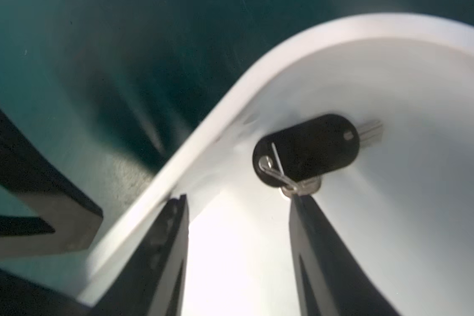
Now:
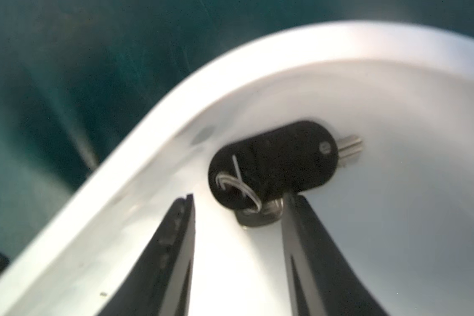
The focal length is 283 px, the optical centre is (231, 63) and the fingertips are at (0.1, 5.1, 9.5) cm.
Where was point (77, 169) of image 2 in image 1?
[148, 148]
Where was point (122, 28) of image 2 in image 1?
[182, 33]
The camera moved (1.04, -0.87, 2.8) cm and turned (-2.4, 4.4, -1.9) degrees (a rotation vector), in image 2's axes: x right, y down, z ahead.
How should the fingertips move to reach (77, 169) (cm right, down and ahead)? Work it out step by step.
In image 1: (148, 148)
Lens distortion: small
With the camera's turn undone = (148, 148) rotated by (2.4, -4.4, 1.9) degrees = (122, 134)
Parallax in x = 122 - 77 = 45 px
Pixels from centre = 122 - 231 = -109 px
Depth = (focal length * move right - pixels from centre * move ahead) / parallax = (283 * 1.04 - (-109) * 2.8) / 45 = (294.32 - (-305.2)) / 45 = 599.52 / 45 = 13.3 cm
Right of the camera: about -7.3 cm
Down from the camera: about 4.7 cm
From the fingertips = (right, down, depth) - fingertips = (-7.3, 4.7, 13.3) - (0.1, 5.1, 9.5) = (-7.4, -0.4, 3.8) cm
If I closed now, would that point be between the fingertips? no
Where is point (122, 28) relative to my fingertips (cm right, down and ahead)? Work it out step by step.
In image 1: (182, 33)
Lens distortion: small
With the camera's turn undone = (182, 33) rotated by (2.4, -4.4, 1.9) degrees = (160, 18)
Parallax in x = 160 - 122 = 38 px
Pixels from centre = 160 - 231 = -71 px
Depth = (focal length * move right - pixels from centre * move ahead) / parallax = (283 * 1.04 - (-71) * 2.8) / 38 = (294.32 - (-198.8)) / 38 = 493.12 / 38 = 13.0 cm
Right of the camera = (x - centre x) * depth / focal length = (122 - 231) * 13.0 / 283 = -5.0 cm
Down from the camera = (y - centre y) * depth / focal length = (28 - 63) * 13.0 / 283 = -1.6 cm
From the fingertips = (right, down, depth) - fingertips = (-5.0, -1.6, 13.0) - (0.1, 5.1, 9.5) = (-5.1, -6.7, 3.5) cm
If I closed now, would that point be between the fingertips? no
